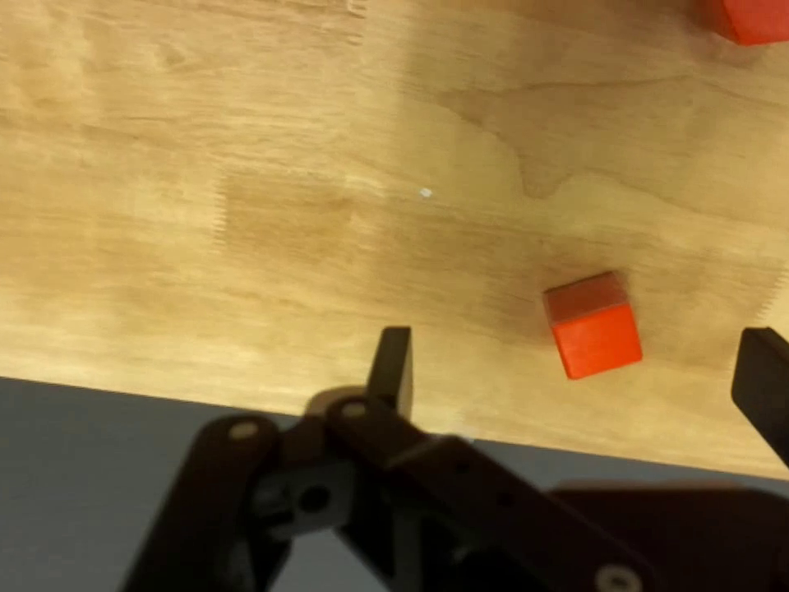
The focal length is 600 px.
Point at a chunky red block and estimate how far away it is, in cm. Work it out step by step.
Location: (588, 307)
Opposite edges: (579, 280), (606, 369)
Size in the image = sqrt((606 - 579)**2 + (369 - 280)**2) = 93 px
Actual size ~ 4.4 cm
Distance = focal length * actual size / size in the image = 600 * 4.4 / 93 = 28.4 cm
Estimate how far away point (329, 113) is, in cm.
24.6
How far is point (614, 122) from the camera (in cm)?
25.3
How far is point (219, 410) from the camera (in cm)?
33.3
